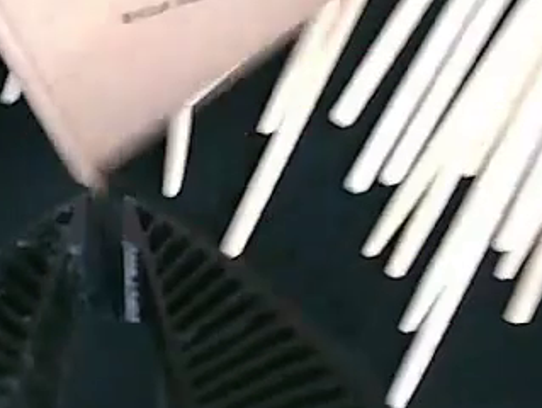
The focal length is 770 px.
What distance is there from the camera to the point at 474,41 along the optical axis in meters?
0.20

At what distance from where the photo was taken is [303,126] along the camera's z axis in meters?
0.20

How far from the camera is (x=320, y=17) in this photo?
192 mm

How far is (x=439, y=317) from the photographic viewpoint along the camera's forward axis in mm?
239

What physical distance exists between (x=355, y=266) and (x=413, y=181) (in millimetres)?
29

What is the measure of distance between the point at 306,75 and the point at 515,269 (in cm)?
8.8

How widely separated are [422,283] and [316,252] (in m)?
0.03

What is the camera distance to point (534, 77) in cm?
21.4

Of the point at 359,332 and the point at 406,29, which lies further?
the point at 359,332

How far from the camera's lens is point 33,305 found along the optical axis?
10.6 centimetres

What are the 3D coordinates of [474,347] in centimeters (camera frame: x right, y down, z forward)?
(5.9, 4.2, 24.8)

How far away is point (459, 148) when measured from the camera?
217mm

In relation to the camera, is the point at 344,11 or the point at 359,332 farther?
the point at 359,332

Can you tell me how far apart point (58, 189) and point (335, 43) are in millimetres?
80

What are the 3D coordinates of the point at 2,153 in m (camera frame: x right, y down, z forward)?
(-0.067, -0.012, 0.185)

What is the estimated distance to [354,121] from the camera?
0.681 feet

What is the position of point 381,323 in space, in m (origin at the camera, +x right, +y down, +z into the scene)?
(0.031, 0.034, 0.235)

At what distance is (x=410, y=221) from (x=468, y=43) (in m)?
0.05

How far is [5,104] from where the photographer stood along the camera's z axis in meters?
0.18

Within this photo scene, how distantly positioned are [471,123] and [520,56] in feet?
0.07
